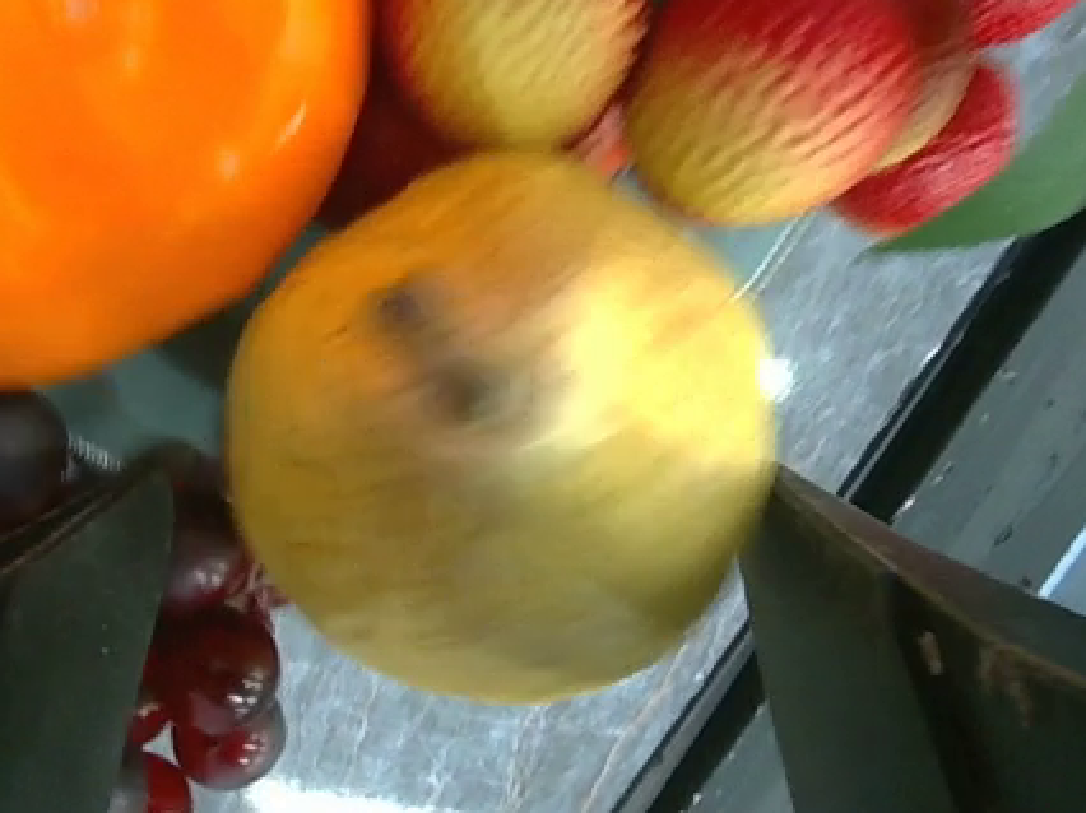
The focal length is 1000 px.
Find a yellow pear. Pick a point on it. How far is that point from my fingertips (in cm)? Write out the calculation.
Where the fingertips would meet: at (452, 488), depth ≈ 14.9 cm
Yellow pear: at (495, 429), depth ≈ 10.9 cm
Ahead = object depth − fingertip depth = 10.9 − 14.9 = -4.0 cm
Right of the fingertips ≈ 0.5 cm
Down from the fingertips ≈ -1.1 cm
Total distance = √(ahead² + right² + down²) = √((-4.0)² + 0.5² + (-1.1)²) = 4.2 cm
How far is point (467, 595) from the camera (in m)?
0.11
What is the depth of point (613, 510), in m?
0.11
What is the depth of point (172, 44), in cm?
10.3
